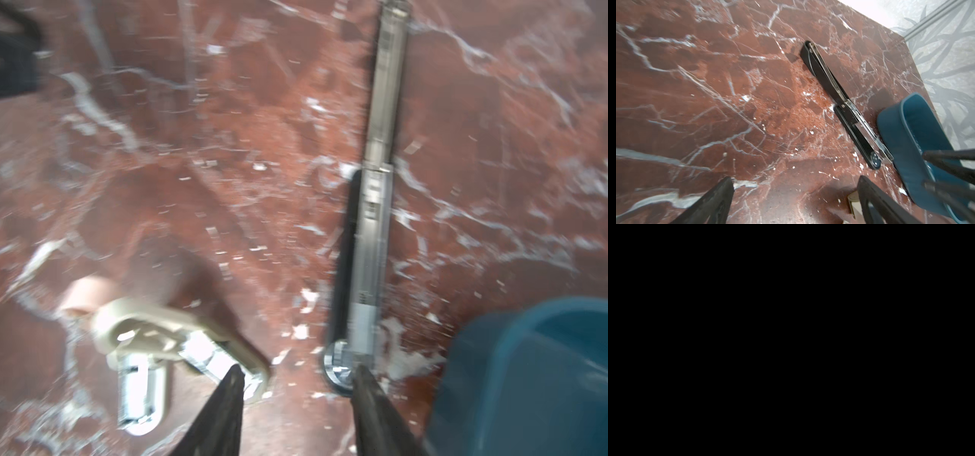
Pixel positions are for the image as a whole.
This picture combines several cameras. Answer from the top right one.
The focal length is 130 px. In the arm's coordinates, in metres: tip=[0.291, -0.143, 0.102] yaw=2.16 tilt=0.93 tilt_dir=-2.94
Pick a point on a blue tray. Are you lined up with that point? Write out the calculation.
Blue tray: at (892, 135)
Going straight down, the gripper lands at: (762, 175)
Error right in the picture ≈ 0.274 m
Error up in the picture ≈ 0.065 m
Picture right, in the arm's axes = (cos(yaw), sin(yaw)) = (cos(2.16), sin(2.16)) = (-0.556, 0.831)
Picture up, in the arm's axes = (-sin(yaw), cos(yaw)) = (-0.831, -0.556)
Move = error right × picture right + error up × picture up = 0.274 × (-0.556, 0.831) + 0.065 × (-0.831, -0.556) = (-0.206, 0.192) m
Target = tip + move = (0.291, -0.143) + (-0.206, 0.192) = (0.085, 0.049) m
Length of the move = √((-0.206)² + 0.192²) = 0.282 m
Lined up (within 0.02 m)? 0.282 ≥ 0.02, so no
